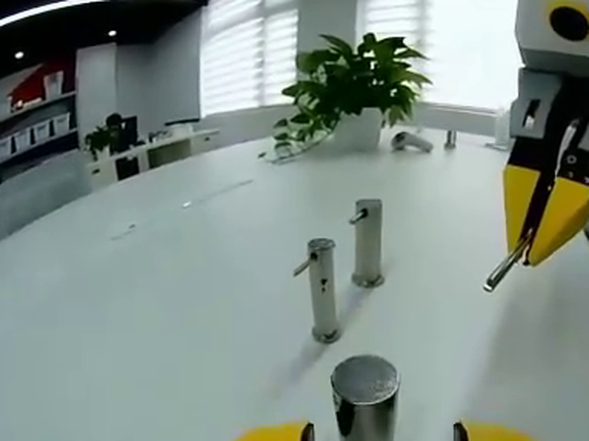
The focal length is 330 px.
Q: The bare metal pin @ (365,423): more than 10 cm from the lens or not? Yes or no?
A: no
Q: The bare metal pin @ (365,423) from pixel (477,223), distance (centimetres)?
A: 34.1
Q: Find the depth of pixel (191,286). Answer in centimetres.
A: 27.2
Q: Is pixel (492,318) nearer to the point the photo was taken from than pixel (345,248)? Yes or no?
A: yes
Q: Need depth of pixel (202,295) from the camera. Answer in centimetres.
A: 25.5
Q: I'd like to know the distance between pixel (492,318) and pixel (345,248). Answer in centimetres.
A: 15.7
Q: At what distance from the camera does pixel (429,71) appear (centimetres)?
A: 215.7
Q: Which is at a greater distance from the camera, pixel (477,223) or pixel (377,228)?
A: pixel (477,223)
